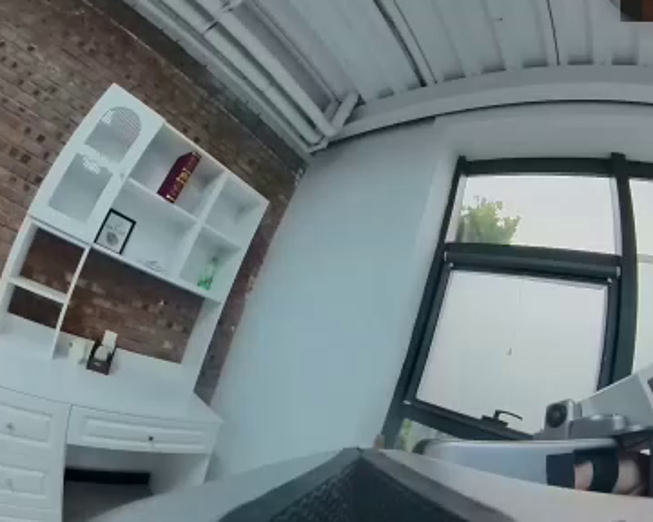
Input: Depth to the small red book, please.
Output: 1.27 m from the camera.
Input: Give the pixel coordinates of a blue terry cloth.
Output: The camera can't see the blue terry cloth from here.
